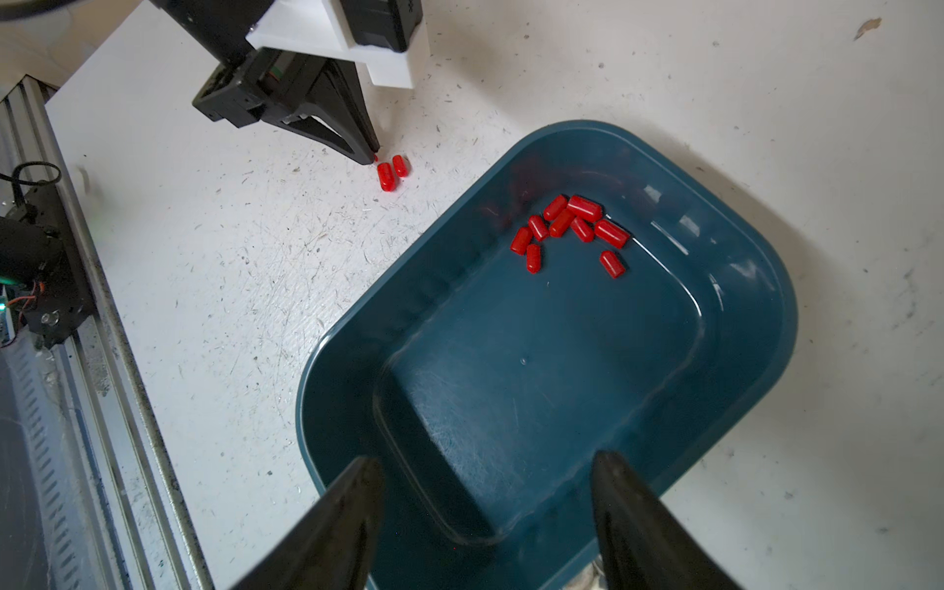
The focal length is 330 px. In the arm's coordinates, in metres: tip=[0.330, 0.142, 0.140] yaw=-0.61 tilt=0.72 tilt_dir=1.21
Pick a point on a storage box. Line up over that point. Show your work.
Storage box: pixel (788, 316)
Spot straight below the gripper: (518, 419)
Error right in the picture ≈ 0.127 m
Error up in the picture ≈ 0.052 m
Picture right, in the arm's axes = (cos(yaw), sin(yaw)) = (cos(-0.61), sin(-0.61)) = (0.820, -0.573)
Picture up, in the arm's axes = (-sin(yaw), cos(yaw)) = (0.573, 0.820)
Move = error right * picture right + error up * picture up = 0.127 * (0.820, -0.573) + 0.052 * (0.573, 0.820) = (0.134, -0.030) m
Target = tip + move = (0.330, 0.142) + (0.134, -0.030) = (0.464, 0.112) m
Length of the move = sqrt(0.134^2 + (-0.030)^2) = 0.137 m
Lined up to begin with (within 0.02 m)? 0.137 >= 0.02, so no
